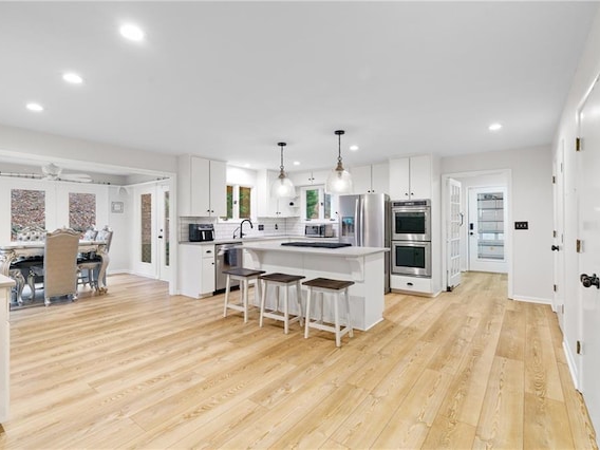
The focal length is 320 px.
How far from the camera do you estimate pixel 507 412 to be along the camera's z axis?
2.02 meters

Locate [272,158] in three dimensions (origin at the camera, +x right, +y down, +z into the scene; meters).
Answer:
(-0.49, -1.16, 5.63)

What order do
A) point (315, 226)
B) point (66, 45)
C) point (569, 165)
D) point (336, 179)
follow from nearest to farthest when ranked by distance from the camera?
1. point (66, 45)
2. point (569, 165)
3. point (336, 179)
4. point (315, 226)

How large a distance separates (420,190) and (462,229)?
9.32ft

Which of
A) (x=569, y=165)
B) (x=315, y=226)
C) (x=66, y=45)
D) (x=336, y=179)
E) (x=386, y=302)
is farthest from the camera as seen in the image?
(x=315, y=226)

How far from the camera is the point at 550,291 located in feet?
15.1

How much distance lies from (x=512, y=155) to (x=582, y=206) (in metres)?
3.21

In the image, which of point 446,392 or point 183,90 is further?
point 183,90

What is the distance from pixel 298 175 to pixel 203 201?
232 cm

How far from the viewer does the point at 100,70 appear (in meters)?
2.35

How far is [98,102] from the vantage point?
2.98 meters

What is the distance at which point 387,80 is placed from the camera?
2.53 metres

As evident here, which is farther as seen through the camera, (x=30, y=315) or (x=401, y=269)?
(x=401, y=269)

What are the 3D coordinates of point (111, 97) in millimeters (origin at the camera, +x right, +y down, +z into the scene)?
(-1685, -1138, 2858)

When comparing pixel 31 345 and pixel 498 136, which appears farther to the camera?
pixel 498 136

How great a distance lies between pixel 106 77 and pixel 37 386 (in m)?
2.36

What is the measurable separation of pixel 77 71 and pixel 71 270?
3538mm

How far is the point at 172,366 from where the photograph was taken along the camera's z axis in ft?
8.76

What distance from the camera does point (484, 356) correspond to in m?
2.86

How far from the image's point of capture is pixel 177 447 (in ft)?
5.59

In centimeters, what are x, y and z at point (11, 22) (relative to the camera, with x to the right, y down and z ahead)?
(-163, -114, 180)

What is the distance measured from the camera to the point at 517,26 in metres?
1.86

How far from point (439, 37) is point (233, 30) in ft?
4.05
